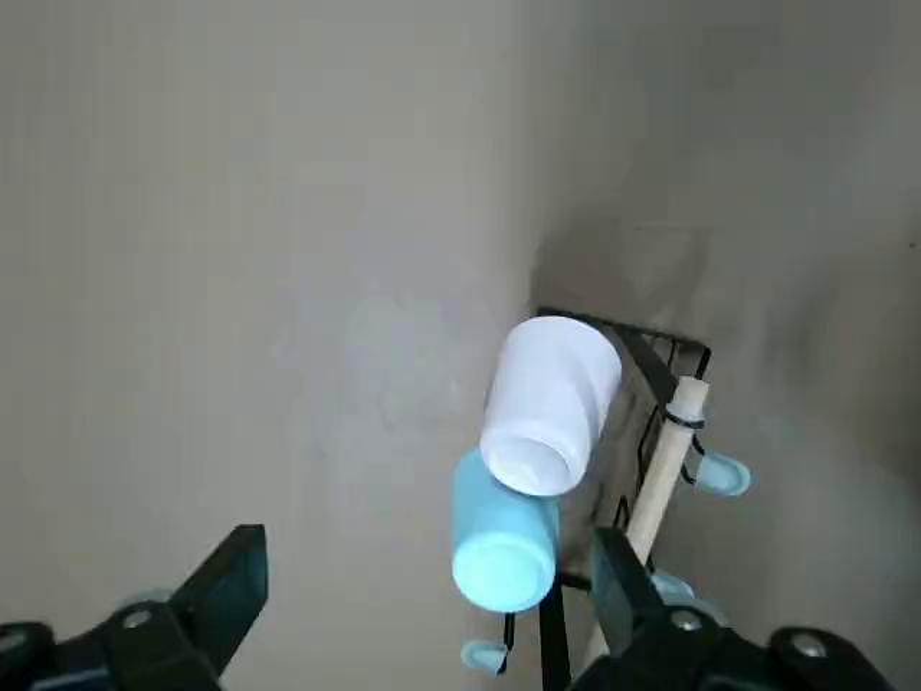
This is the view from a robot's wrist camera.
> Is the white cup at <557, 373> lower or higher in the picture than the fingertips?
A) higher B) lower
A
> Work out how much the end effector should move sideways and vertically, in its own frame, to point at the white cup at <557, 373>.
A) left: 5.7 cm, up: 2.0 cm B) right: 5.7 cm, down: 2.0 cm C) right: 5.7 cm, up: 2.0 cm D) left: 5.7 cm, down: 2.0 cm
C
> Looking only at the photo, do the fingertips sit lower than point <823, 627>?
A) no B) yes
A
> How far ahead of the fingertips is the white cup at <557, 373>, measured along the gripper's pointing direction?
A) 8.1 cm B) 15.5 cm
B
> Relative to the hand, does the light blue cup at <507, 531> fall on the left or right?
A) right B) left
A
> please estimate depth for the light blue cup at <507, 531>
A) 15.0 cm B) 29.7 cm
B
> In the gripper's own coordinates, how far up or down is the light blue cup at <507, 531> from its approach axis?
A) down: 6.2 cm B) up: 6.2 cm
A
